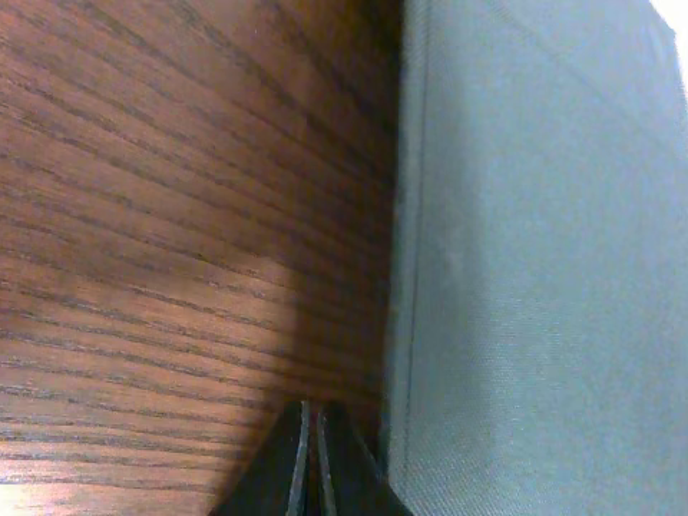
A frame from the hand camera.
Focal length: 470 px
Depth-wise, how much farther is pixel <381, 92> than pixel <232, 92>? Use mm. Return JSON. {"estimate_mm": 30}
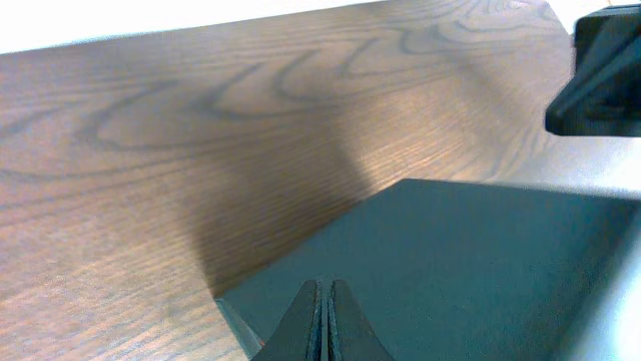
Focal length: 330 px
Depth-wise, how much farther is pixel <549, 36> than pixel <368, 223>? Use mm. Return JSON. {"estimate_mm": 430}
